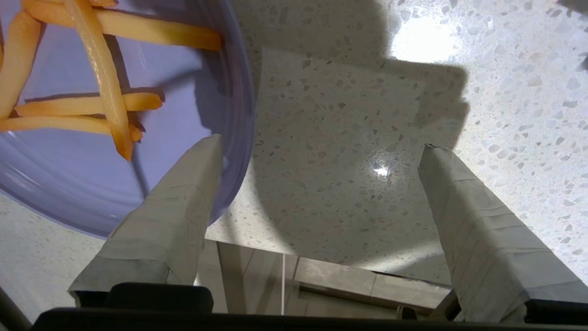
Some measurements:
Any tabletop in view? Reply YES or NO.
YES
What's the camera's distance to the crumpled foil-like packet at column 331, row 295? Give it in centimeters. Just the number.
can't see any crumpled foil-like packet
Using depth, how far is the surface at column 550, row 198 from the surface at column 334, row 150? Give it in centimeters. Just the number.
11
